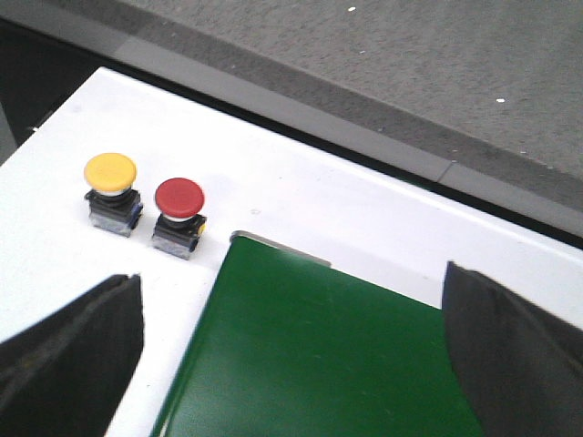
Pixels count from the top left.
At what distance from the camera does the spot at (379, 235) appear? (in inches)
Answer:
18.2 in or so.
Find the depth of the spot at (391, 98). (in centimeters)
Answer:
It's roughly 44.8 cm from the lens.
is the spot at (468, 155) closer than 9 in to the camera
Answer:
no
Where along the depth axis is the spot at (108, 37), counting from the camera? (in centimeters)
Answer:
The camera is 49.5 cm from the spot at (108, 37).
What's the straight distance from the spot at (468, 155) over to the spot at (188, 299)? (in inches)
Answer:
Roughly 12.2 in.
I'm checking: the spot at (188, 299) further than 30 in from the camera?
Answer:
no
